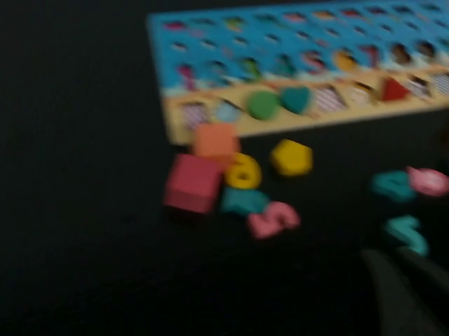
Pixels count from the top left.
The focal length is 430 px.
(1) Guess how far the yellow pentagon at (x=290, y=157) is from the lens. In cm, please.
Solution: 44.4cm.
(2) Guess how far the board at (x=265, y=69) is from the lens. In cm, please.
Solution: 51.0cm.
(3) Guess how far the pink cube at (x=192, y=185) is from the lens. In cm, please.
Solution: 38.7cm.
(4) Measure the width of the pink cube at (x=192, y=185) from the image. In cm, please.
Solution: 4.6cm.
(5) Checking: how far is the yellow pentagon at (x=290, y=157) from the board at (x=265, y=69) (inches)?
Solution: 5.0in.
